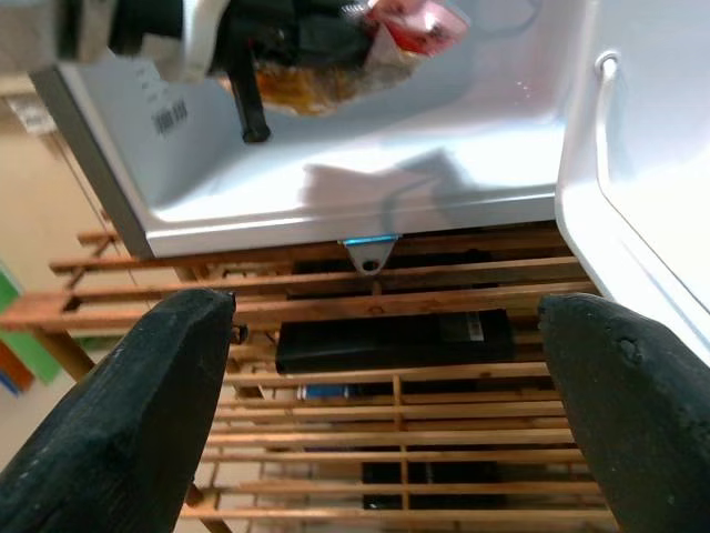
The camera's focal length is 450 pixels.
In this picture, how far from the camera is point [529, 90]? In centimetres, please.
~42.6 centimetres

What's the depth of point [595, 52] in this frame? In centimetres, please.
~19.5 centimetres

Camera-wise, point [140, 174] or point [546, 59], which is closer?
Point [140, 174]

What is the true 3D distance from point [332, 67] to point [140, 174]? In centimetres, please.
~18.8 centimetres

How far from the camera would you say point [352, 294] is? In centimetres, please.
~33.9 centimetres

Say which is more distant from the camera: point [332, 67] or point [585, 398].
Point [332, 67]

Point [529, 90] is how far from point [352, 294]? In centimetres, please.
~26.7 centimetres

